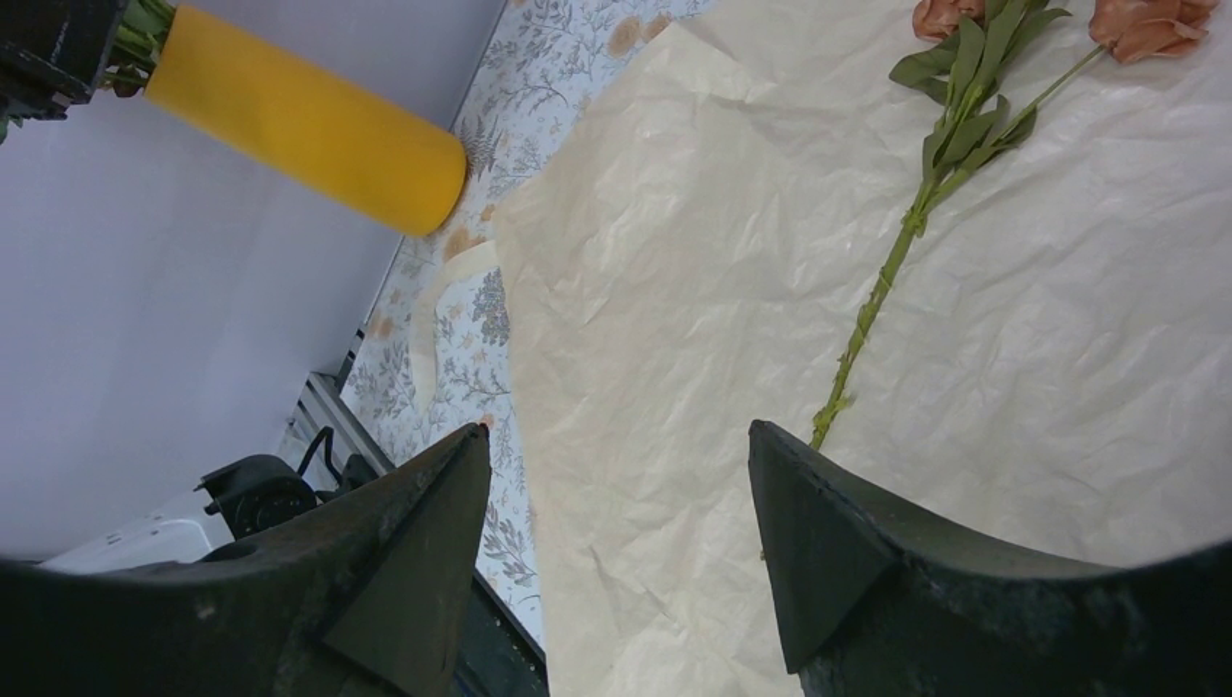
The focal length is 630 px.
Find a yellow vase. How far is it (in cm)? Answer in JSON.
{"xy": [310, 124], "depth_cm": 55.7}
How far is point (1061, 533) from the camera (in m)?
0.260
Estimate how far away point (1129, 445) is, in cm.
25.3
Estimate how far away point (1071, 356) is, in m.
0.273
